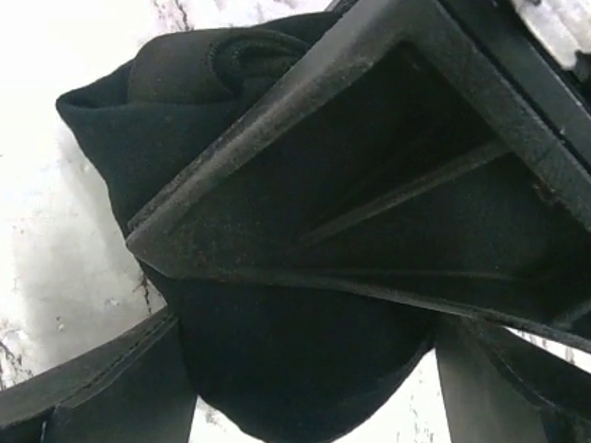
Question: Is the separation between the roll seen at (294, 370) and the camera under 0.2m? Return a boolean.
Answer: true

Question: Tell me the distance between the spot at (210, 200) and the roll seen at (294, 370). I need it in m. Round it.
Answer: 0.05

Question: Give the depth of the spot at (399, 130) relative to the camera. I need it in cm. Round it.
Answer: 9

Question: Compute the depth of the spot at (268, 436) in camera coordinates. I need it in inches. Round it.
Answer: 5

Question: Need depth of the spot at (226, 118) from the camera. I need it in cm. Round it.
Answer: 10

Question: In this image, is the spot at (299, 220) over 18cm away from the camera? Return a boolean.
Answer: false

